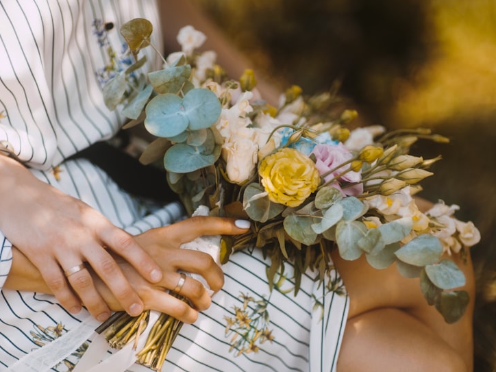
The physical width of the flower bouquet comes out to 37.0cm.
